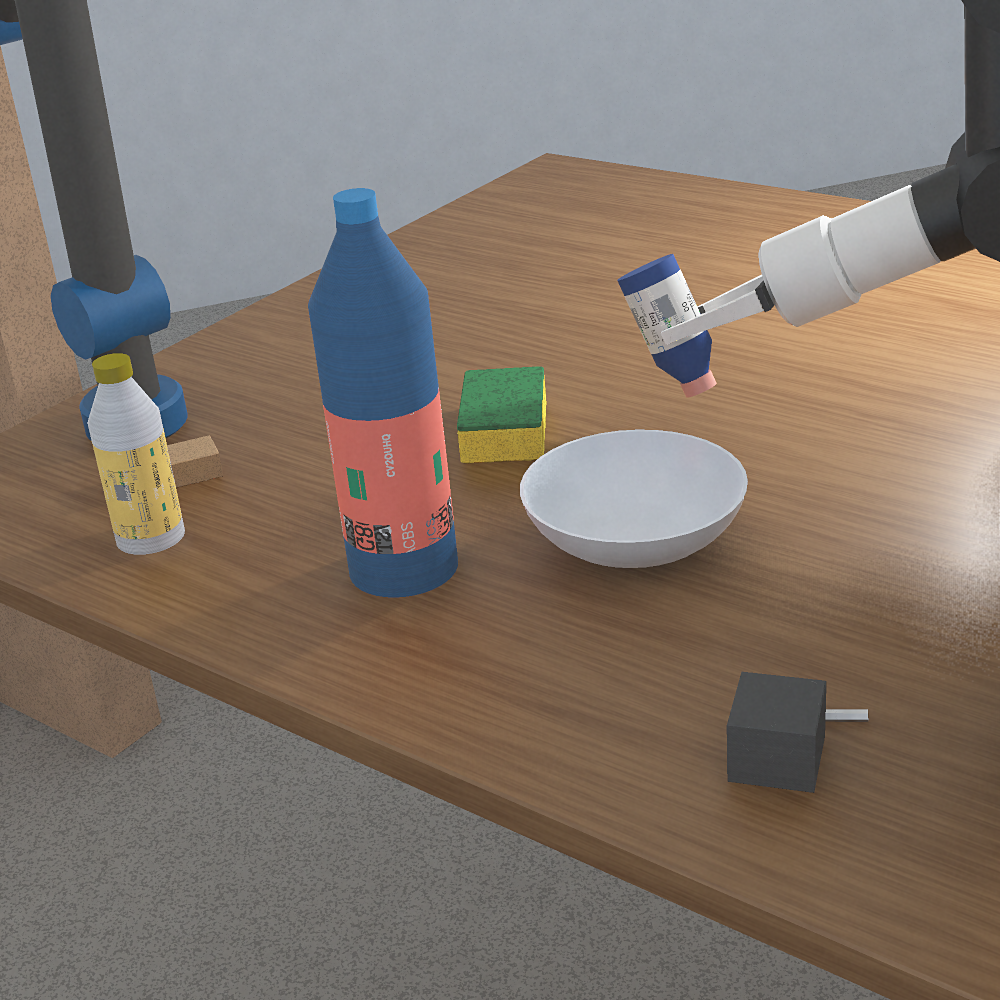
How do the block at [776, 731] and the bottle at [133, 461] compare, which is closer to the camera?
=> the block
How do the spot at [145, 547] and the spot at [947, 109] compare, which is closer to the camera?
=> the spot at [145, 547]
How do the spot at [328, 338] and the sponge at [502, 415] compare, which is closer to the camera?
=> the spot at [328, 338]
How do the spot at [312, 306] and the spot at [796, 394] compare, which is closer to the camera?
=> the spot at [312, 306]
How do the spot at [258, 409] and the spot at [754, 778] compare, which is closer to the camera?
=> the spot at [754, 778]
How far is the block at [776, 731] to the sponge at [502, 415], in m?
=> approx. 0.50 meters
